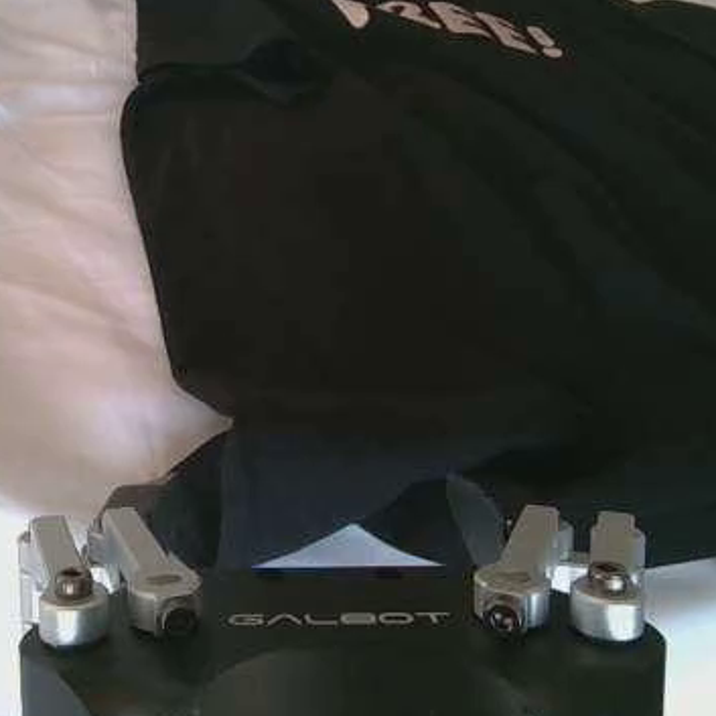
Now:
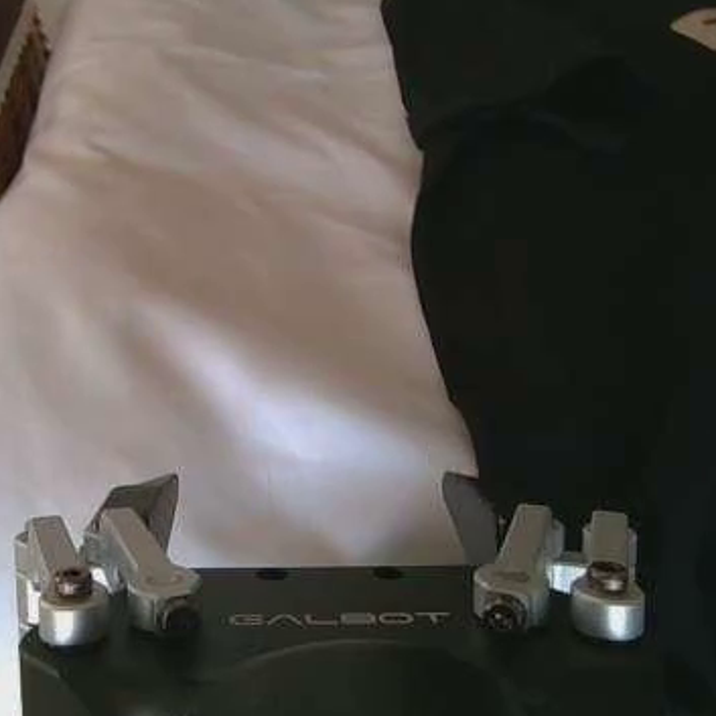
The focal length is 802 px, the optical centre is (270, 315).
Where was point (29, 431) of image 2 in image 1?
out of view
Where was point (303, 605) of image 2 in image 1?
on the gripper
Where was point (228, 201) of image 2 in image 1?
out of view
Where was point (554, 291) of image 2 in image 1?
[242, 358]
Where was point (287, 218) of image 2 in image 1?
out of view
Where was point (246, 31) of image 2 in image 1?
out of view
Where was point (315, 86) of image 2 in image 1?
out of view
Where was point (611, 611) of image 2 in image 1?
on the gripper
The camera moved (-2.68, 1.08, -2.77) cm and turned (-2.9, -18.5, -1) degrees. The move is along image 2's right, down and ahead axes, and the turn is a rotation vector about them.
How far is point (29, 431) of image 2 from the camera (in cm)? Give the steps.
Match in image 1: out of view, so can't triangulate
Estimated depth ≈ 25.9 cm
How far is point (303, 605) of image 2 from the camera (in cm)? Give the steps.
Match in image 1: it moves with the camera, so can't triangulate
Estimated depth ≈ 13.7 cm
